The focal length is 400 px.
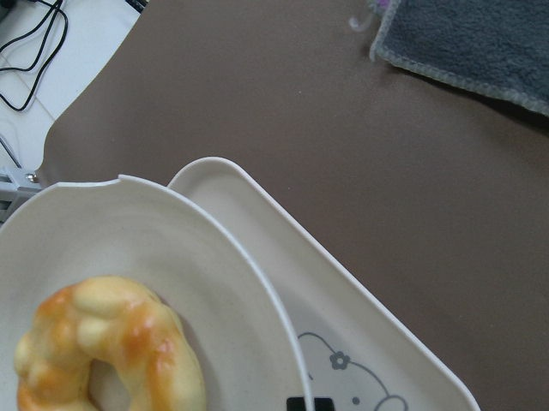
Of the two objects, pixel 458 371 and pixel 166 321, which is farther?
pixel 458 371

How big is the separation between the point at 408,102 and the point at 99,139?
0.222m

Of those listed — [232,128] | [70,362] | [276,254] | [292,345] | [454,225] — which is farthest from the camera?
[232,128]

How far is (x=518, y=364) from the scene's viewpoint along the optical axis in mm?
181

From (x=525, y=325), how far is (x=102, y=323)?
18.8cm

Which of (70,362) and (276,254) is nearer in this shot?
(70,362)

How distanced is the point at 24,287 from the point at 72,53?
37.7 centimetres

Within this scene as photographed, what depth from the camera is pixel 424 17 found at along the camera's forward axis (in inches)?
8.00

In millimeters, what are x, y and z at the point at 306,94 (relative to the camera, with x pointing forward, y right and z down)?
(236, 18, -65)

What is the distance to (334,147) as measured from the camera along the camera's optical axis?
226 mm

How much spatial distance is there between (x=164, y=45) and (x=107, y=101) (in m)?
0.062

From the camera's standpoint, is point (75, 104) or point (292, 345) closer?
point (292, 345)

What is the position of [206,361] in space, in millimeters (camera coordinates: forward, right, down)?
(180, -31, 71)

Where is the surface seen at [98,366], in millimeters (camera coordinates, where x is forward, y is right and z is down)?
(190, -85, 78)

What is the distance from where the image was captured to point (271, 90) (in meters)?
0.246

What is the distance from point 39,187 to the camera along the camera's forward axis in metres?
0.313

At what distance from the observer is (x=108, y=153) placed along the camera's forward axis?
11.63 inches

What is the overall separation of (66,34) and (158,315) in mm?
466

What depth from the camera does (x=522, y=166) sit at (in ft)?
0.612

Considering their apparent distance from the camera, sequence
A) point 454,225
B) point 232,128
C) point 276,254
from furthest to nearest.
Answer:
point 232,128 → point 276,254 → point 454,225

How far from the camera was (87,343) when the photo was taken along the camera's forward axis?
0.168m

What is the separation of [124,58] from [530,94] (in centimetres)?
26.5

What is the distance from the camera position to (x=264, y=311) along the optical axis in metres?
0.163
